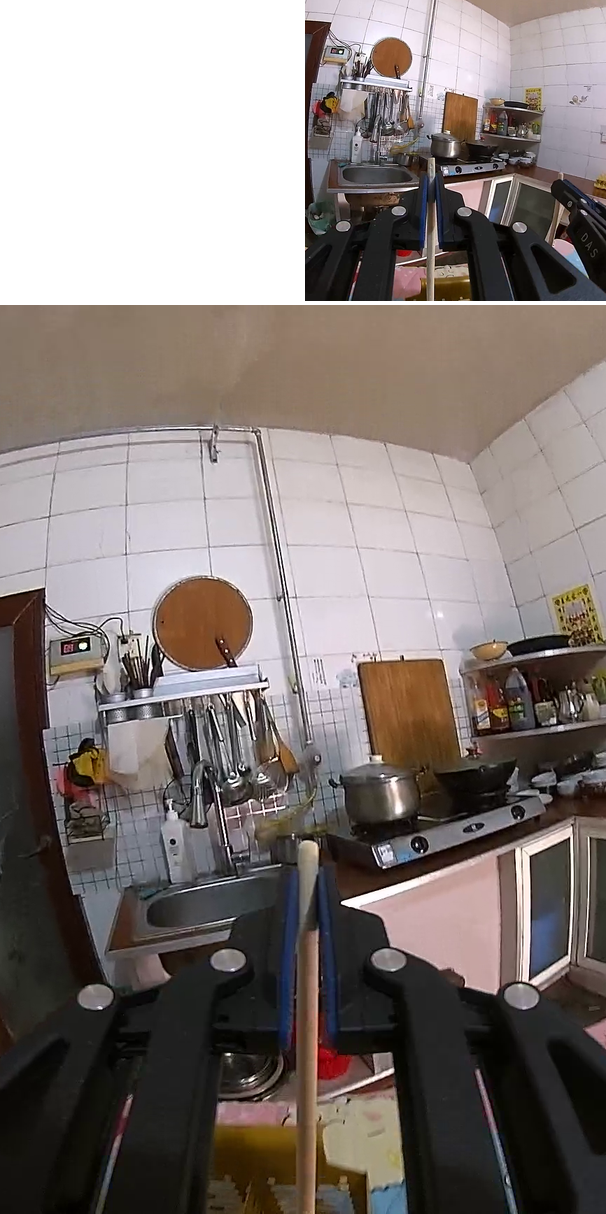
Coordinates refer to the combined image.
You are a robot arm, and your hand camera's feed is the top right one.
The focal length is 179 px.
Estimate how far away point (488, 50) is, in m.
1.992
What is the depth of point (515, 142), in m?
2.069
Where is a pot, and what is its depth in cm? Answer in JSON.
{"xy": [447, 147], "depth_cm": 131.4}
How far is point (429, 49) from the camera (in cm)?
155.5
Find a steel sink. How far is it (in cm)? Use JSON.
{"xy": [376, 176], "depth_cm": 109.9}
